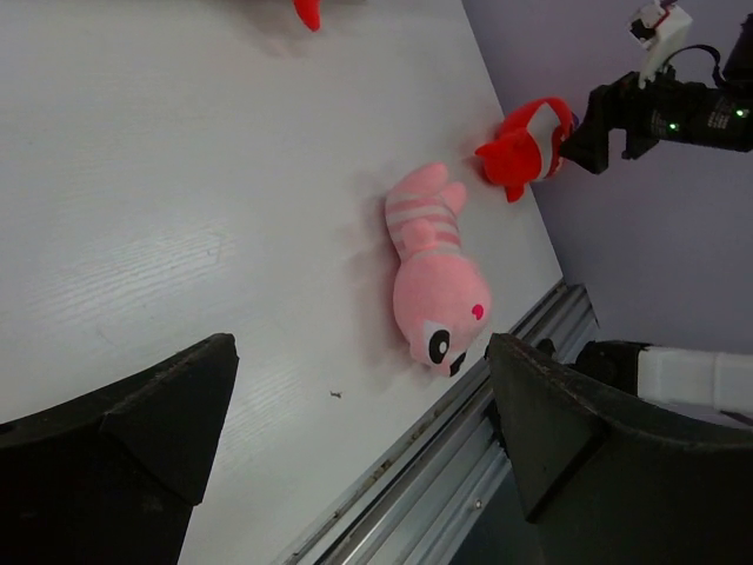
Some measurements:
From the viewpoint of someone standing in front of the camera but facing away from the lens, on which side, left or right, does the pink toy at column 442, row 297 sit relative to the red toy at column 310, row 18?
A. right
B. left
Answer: A
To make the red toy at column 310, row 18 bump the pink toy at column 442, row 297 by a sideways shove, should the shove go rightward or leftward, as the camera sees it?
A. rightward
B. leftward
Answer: A
